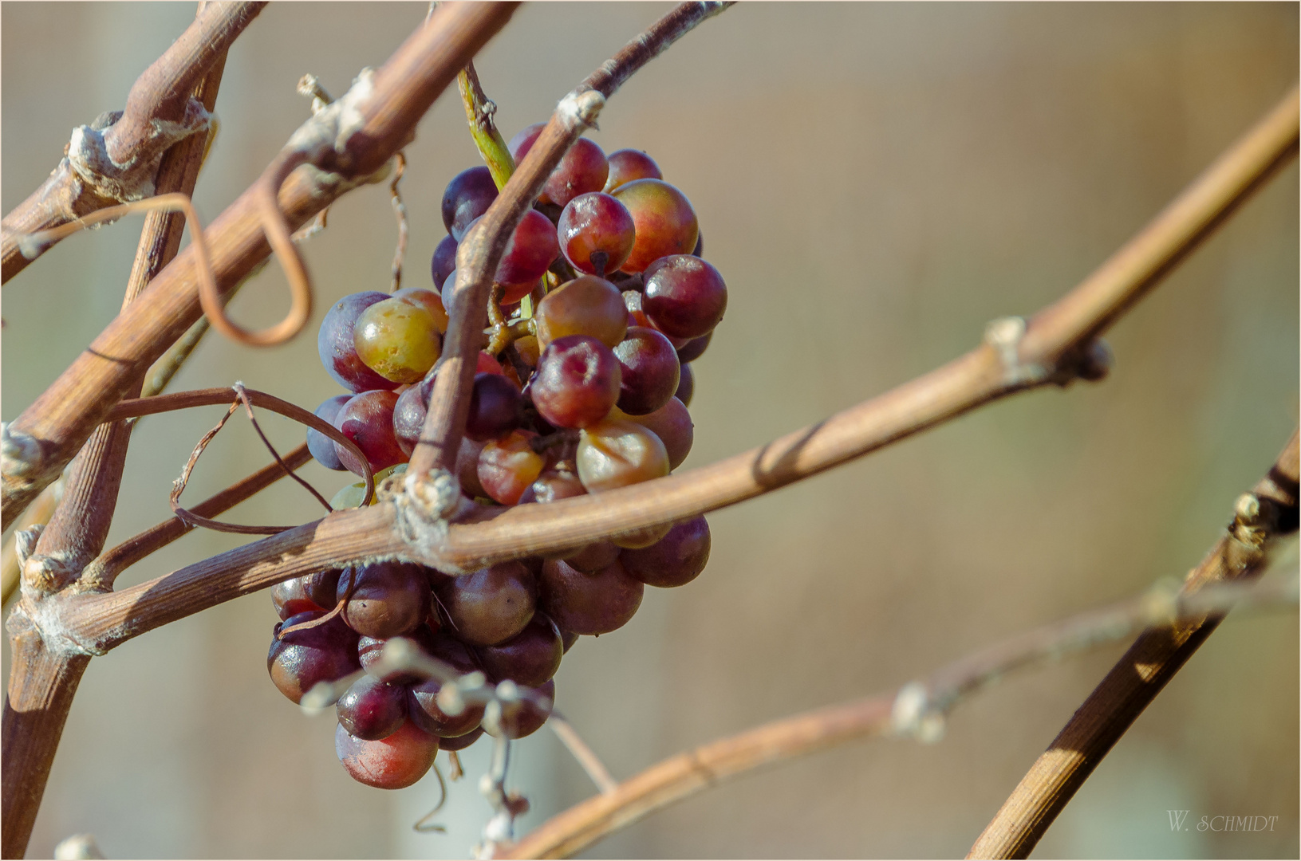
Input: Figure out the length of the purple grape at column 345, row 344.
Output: 15 millimeters
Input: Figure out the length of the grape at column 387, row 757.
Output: 15 millimeters
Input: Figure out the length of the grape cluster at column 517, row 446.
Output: 100 millimeters
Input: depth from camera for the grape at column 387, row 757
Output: 167 millimeters
